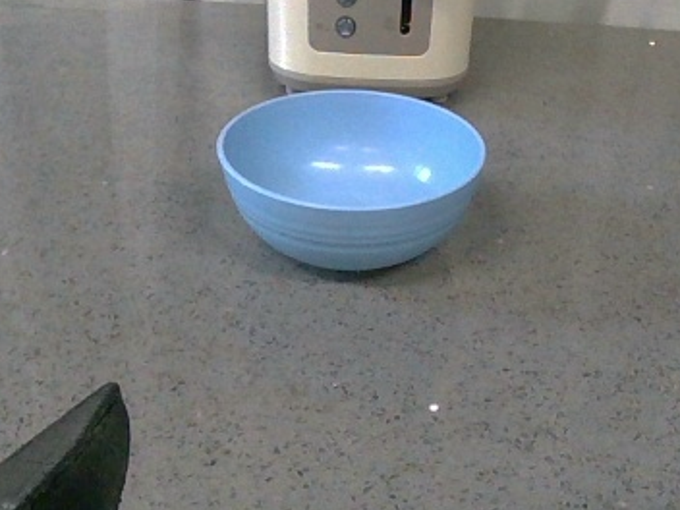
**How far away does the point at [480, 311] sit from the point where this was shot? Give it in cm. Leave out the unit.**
36.2

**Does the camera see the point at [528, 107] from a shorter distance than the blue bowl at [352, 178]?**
no

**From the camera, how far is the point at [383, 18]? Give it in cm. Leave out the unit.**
52.8

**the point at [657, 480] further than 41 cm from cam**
no

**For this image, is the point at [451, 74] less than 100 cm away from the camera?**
yes

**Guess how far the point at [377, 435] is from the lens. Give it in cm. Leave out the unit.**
29.5

